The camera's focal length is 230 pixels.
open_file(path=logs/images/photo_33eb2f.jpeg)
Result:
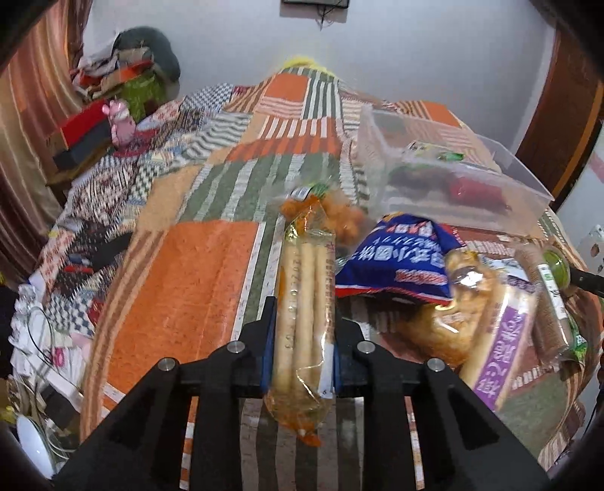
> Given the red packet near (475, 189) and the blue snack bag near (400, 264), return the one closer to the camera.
The blue snack bag.
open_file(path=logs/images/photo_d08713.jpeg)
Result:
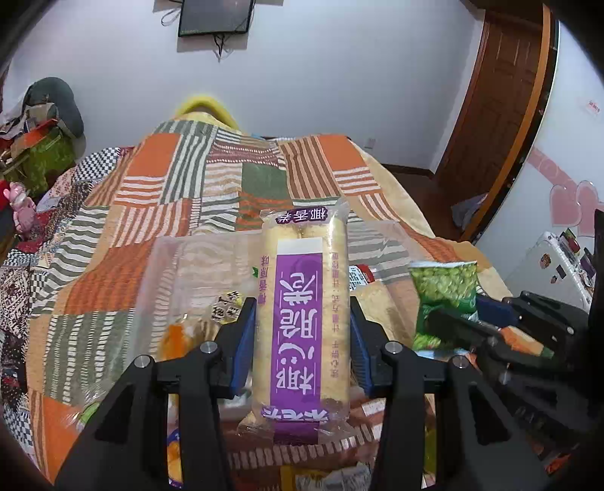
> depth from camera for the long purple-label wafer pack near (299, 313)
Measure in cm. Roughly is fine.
10cm.
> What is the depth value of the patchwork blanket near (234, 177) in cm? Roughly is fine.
46cm.
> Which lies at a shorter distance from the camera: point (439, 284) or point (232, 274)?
Point (439, 284).
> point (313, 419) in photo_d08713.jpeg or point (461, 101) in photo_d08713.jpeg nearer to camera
Point (313, 419) in photo_d08713.jpeg.
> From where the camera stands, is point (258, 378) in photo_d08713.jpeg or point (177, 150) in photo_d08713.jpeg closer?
Point (258, 378) in photo_d08713.jpeg.
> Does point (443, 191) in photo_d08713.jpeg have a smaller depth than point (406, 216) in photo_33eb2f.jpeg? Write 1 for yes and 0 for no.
0
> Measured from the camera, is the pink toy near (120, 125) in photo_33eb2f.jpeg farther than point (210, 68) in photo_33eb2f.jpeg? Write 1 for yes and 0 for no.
0
